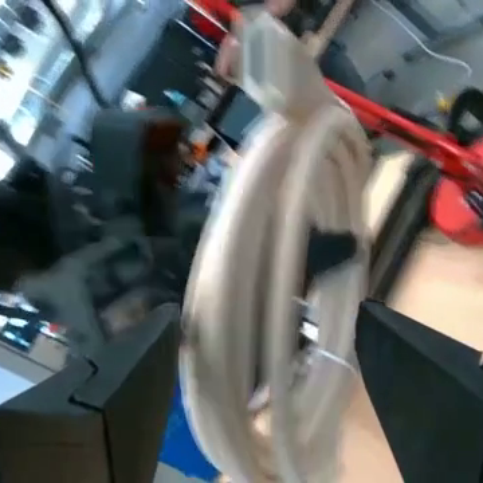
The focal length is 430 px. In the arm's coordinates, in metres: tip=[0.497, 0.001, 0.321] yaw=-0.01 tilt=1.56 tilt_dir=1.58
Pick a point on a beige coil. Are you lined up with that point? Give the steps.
Beige coil: pixel (282, 255)
Spot straight below the gripper: (265, 317)
Offset right in the image ≈ 0.013 m
Offset up in the image ≈ 0.009 m
Image right, in the arm's axes = (cos(yaw), sin(yaw)) = (cos(-0.01), sin(-0.01)) = (1.000, -0.010)
Image up, in the arm's axes = (-sin(yaw), cos(yaw)) = (0.010, 1.000)
Move = offset right × image right + offset up × image up = 0.013 × (1.000, -0.010) + 0.009 × (0.010, 1.000) = (0.013, 0.009) m
Goal = tip + move = (0.497, 0.001) + (0.013, 0.009) = (0.510, 0.010) m
Length of the move = √(0.013² + 0.009²) = 0.016 m
Lined up (within 0.02 m)? 0.016 < 0.02, so yes
